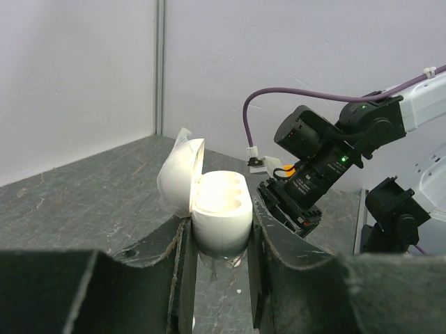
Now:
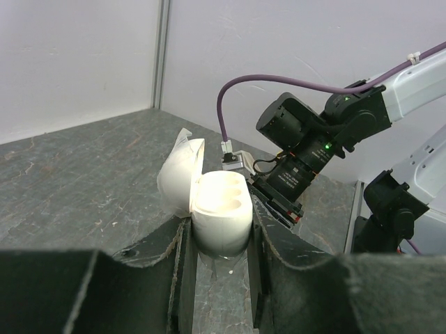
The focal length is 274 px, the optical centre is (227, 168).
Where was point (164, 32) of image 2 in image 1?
[160, 62]
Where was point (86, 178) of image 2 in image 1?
[94, 209]
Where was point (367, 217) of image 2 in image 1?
[372, 225]
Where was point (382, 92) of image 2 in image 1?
moved
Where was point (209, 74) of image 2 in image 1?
[206, 97]
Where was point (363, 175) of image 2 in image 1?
[367, 183]
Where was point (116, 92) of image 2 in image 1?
[119, 123]
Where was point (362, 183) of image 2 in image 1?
[367, 190]
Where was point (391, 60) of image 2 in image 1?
[381, 69]
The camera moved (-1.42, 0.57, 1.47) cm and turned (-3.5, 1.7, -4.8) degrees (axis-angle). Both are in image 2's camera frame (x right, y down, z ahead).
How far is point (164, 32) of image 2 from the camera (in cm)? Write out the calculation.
Same point in image 1: (160, 62)
Lens distortion: small
With the camera's turn undone = (160, 62) rotated by (3.5, -1.7, 4.8) degrees = (160, 36)
Parallax in x = 160 - 164 = -4 px, too small to triangulate
Depth ≈ 88.2 cm
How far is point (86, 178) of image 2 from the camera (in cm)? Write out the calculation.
Same point in image 1: (94, 209)
Lens distortion: small
With the camera's turn undone = (94, 209) rotated by (3.5, -1.7, 4.8) degrees = (82, 181)
Parallax in x = 82 - 86 = -4 px, too small to triangulate
Depth ≈ 53.2 cm
